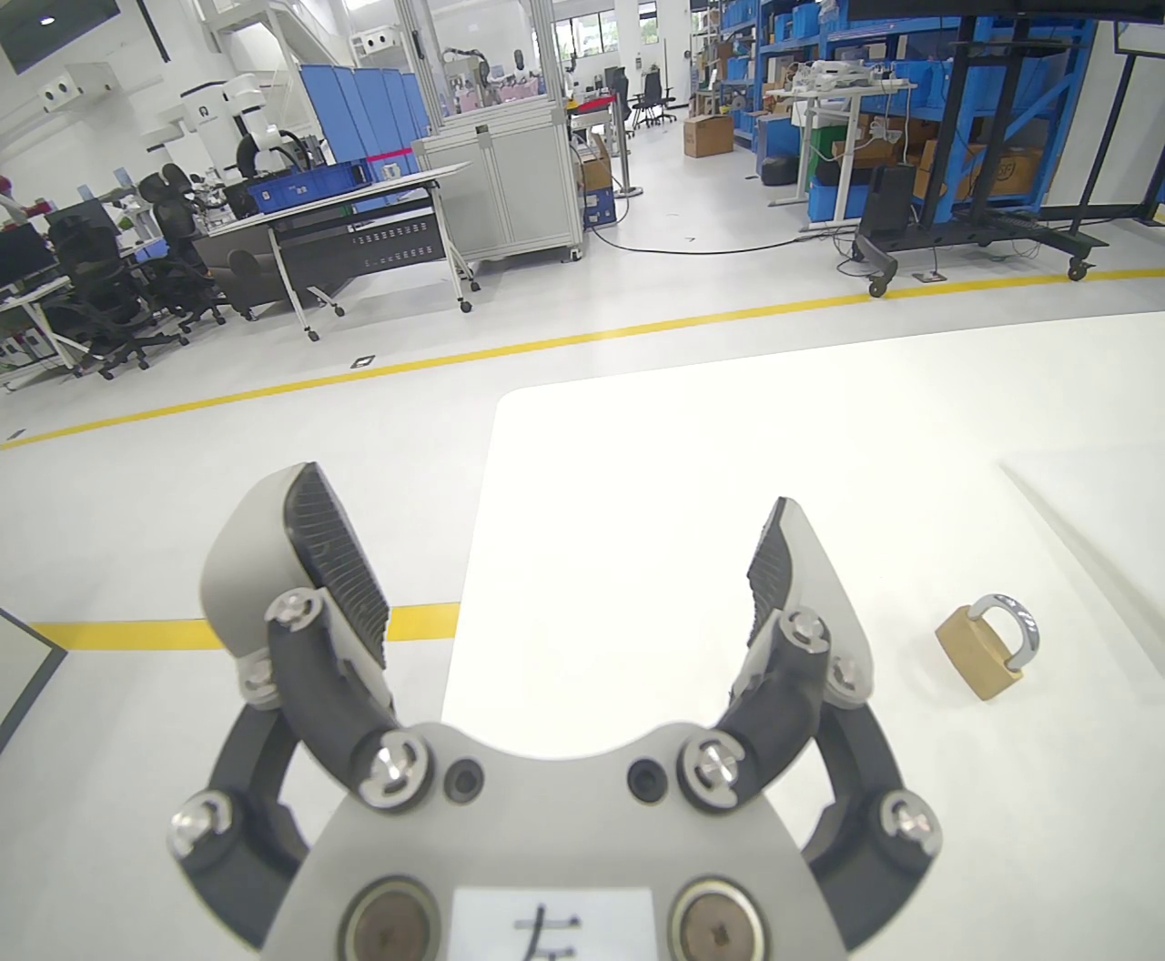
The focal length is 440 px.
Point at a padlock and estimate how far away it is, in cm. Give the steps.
Position in the image: (972, 645)
Opposite edges: (967, 606), (1020, 678)
Apparent size = √((1020 - 967)² + (678 - 606)²) = 89 px
Physical size ≈ 4.5 cm
Depth = focal length × physical size / apparent size = 440 × 4.5 / 89 = 22.2 cm
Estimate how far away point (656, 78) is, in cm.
606.6
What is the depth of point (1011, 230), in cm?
187.9
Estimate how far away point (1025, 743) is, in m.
0.213
